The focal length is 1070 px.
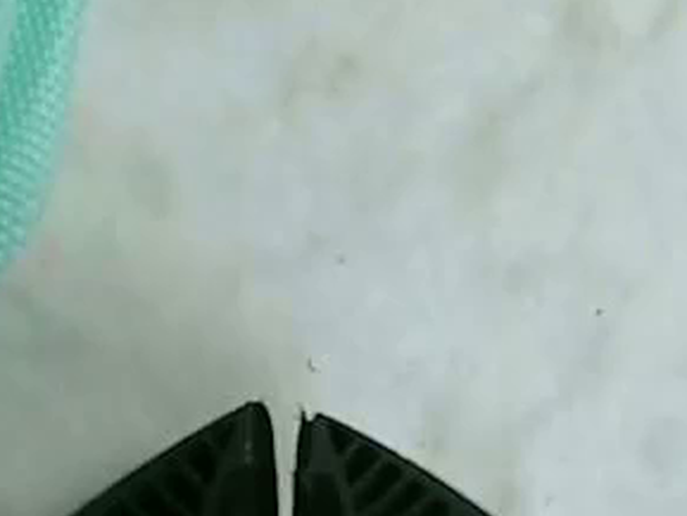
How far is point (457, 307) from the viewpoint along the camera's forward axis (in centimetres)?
16.5

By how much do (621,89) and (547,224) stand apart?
2.6 cm

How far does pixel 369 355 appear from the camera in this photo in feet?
0.532

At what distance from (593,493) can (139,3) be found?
103mm

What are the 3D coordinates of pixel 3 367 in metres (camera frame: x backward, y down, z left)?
(-0.156, 0.016, 0.049)

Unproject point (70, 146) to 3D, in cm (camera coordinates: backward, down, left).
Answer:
(-16.2, -1.7, 4.1)

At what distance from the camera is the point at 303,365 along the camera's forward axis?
0.161 m

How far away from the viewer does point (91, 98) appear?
0.164 meters

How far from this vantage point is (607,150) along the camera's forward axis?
0.172m

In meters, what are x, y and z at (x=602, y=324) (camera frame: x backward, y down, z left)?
(-0.167, 0.010, -0.041)

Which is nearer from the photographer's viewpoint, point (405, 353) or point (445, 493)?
point (445, 493)

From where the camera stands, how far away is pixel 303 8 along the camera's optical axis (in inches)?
6.69

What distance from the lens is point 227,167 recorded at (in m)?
0.165

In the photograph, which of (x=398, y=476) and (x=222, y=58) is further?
(x=222, y=58)

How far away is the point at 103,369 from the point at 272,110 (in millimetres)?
47

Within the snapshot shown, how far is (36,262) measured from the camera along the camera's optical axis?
159 mm

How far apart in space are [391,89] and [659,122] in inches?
1.73

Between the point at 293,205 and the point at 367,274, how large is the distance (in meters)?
0.016

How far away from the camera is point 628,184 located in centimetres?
17.1

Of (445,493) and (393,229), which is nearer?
(445,493)

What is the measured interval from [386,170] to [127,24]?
0.046 meters
